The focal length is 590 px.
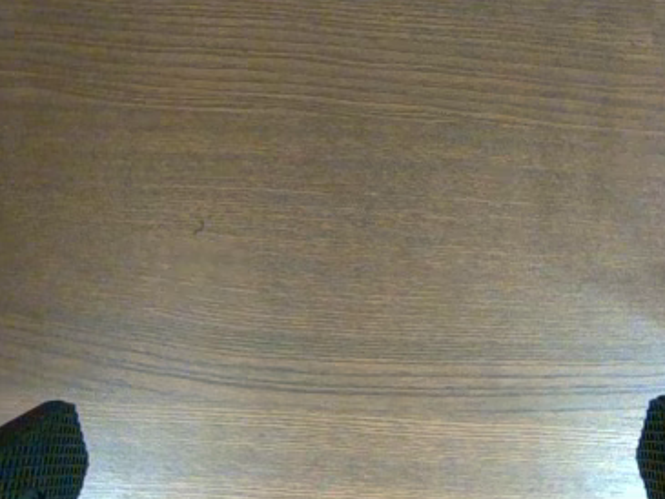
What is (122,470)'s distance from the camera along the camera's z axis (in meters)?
0.37

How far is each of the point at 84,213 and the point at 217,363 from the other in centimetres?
11.6

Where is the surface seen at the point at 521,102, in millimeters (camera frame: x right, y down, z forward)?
(109, -84, 331)

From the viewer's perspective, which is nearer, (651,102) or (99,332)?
(651,102)

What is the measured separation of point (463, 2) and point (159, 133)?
0.621 ft

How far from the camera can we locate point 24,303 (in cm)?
35.8

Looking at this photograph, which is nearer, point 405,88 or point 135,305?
point 405,88

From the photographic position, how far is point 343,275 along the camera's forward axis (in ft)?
1.14

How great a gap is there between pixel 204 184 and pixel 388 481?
20.7 cm

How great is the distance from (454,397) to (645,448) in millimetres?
265

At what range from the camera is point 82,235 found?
0.35 meters

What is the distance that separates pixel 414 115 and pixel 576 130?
9.4 centimetres

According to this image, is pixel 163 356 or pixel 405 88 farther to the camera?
pixel 163 356

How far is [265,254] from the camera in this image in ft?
1.14

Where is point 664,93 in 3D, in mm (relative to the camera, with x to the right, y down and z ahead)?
(192, -90, 326)

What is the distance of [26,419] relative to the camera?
3.43 inches

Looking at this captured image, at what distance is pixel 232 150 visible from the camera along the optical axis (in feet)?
1.12

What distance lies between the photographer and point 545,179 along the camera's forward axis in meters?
0.34

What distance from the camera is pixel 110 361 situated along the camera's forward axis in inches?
14.15

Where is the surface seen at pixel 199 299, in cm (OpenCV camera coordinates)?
(-7.7, 2.9, 35.3)

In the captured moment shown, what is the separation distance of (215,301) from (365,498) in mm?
148
